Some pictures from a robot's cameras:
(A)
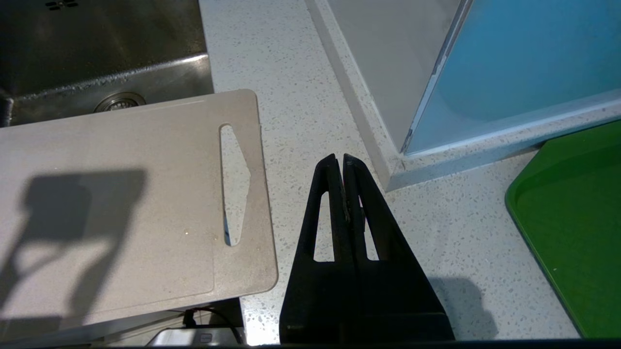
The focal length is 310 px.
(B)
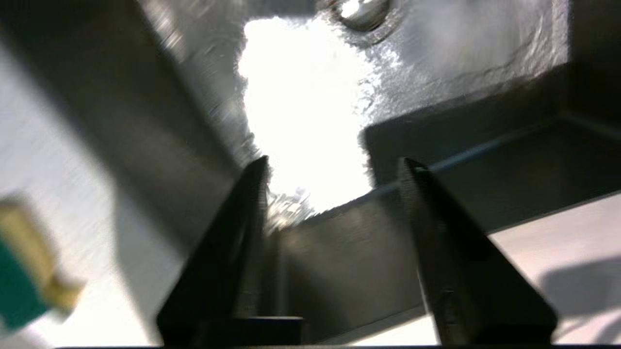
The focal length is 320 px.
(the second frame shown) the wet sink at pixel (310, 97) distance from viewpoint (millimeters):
450
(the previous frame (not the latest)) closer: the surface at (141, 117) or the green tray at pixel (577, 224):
green tray at pixel (577, 224)
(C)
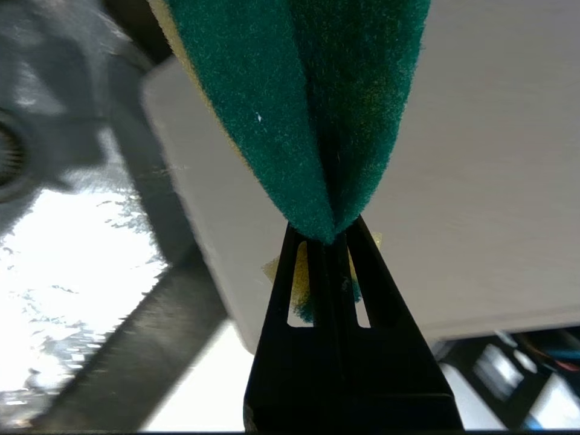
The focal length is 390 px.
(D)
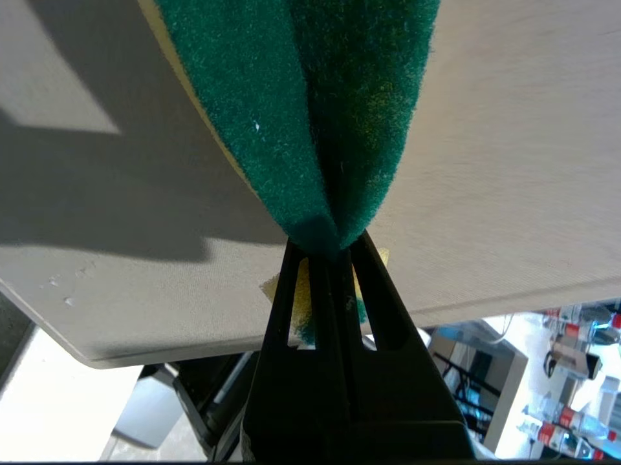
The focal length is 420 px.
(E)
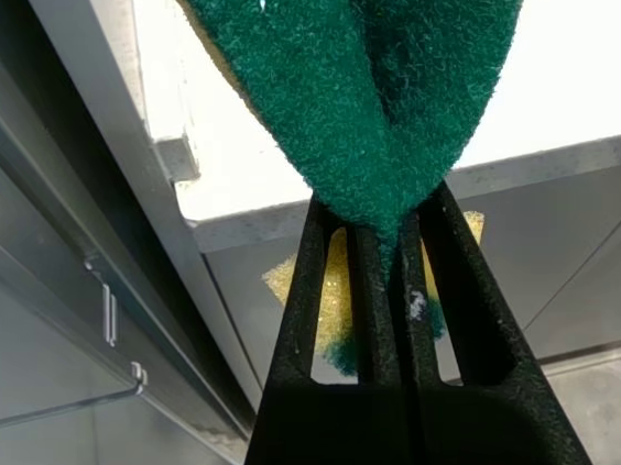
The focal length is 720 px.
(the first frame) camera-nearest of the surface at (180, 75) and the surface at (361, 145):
surface at (361, 145)
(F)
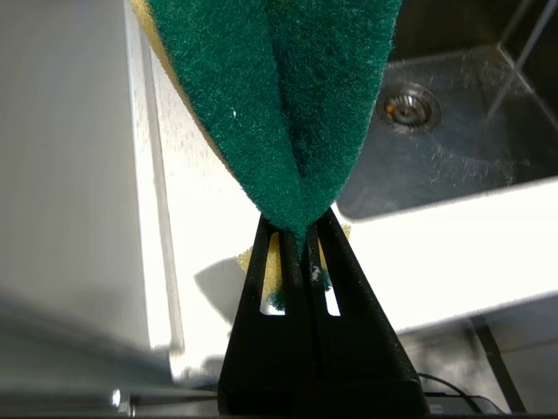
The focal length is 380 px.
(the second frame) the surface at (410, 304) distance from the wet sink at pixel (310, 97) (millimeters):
296
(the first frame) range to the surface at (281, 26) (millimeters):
523
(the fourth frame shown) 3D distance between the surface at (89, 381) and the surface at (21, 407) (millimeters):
48
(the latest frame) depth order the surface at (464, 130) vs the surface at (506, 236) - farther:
surface at (464, 130)
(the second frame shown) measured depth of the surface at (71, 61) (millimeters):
278
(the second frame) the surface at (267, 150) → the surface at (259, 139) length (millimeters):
20
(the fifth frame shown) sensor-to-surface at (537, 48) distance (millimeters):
372
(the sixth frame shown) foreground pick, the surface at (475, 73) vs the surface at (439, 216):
surface at (439, 216)
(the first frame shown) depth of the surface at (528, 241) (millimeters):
324
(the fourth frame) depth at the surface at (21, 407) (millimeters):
297
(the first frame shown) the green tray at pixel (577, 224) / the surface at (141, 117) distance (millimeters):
538
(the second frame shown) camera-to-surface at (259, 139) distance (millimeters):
461
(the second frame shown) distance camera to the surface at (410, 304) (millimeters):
340
